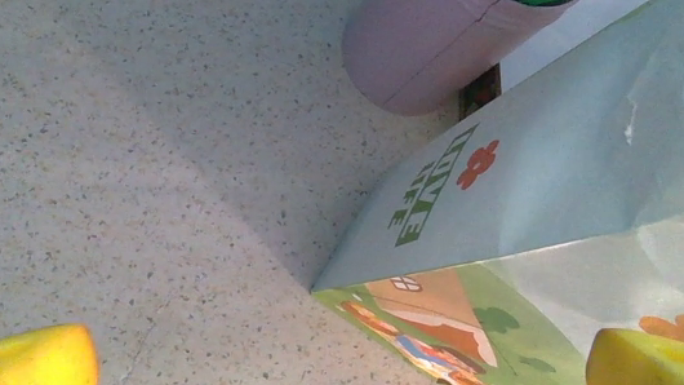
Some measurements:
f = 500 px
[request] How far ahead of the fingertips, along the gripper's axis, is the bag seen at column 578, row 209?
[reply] The bag seen at column 578, row 209 lies ahead of the gripper tips, along the gripper axis, by 0.049 m.
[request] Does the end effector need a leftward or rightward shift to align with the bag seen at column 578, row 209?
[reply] The bag seen at column 578, row 209 lies to the gripper's right.
